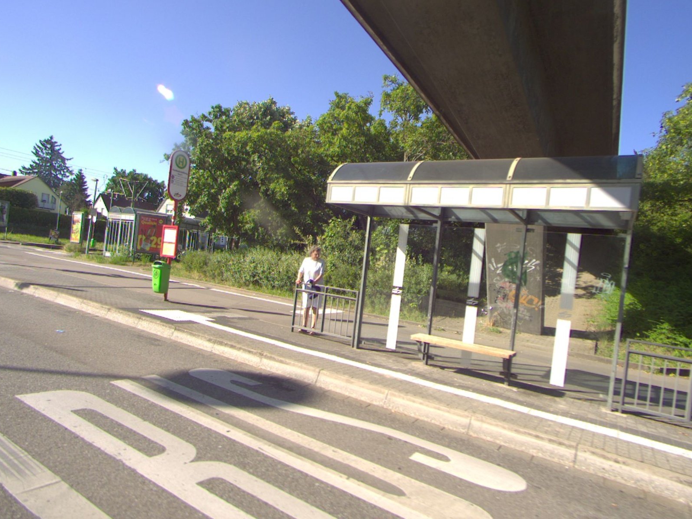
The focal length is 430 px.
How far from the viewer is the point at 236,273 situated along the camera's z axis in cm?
1696

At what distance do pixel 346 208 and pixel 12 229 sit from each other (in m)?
49.4

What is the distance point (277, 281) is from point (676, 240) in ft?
48.0

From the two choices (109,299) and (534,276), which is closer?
(109,299)

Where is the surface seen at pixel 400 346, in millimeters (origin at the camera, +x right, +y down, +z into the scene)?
(1057, 1620, 8194)

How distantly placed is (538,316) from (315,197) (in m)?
10.0

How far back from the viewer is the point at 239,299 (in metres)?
13.2

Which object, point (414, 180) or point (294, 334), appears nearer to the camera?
point (414, 180)

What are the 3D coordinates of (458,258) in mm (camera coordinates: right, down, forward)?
(4390, -22, 16545)

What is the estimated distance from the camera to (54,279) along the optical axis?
12.3 m

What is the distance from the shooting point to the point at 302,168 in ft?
66.0

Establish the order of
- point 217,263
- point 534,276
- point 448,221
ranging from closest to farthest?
point 448,221
point 534,276
point 217,263

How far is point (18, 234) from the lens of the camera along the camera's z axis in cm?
4432

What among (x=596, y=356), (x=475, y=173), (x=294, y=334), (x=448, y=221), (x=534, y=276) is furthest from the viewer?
(x=534, y=276)

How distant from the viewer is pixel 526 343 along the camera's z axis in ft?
33.4

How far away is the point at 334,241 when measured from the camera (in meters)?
14.5

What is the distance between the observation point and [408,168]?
5.95 m

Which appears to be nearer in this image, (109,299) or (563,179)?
(563,179)

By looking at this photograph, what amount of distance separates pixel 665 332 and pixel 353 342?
8.34 m

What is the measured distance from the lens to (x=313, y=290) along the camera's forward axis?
8150 millimetres

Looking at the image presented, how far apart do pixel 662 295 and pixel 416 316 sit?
6.55m

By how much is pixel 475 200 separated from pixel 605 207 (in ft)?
4.57

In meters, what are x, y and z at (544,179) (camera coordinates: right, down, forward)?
(2.27, -0.88, 4.81)
